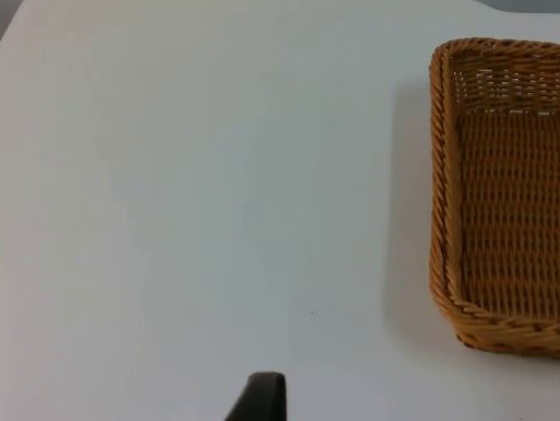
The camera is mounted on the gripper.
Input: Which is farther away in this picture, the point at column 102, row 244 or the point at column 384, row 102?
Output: The point at column 384, row 102
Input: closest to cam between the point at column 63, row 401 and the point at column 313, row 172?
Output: The point at column 63, row 401
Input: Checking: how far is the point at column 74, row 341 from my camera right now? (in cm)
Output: Roughly 46.0 centimeters
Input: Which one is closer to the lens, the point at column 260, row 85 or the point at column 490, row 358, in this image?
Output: The point at column 490, row 358
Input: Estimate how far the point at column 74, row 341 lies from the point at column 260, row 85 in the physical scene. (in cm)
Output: Roughly 30.4 centimeters
